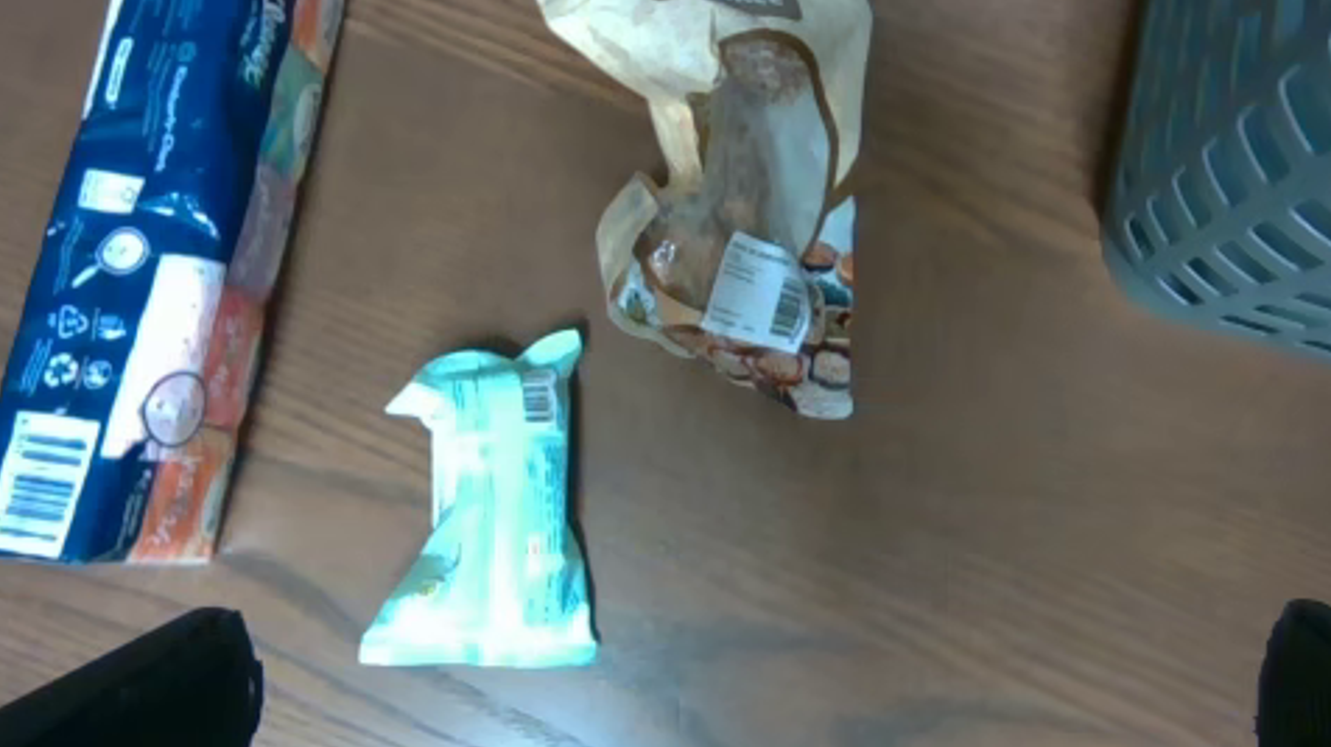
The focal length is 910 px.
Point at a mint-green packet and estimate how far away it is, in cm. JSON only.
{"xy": [490, 608], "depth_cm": 33.2}
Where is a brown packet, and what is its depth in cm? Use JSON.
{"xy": [725, 29], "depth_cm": 36.1}
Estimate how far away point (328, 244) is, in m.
0.393
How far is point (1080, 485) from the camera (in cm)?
37.8
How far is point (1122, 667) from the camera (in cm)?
36.4
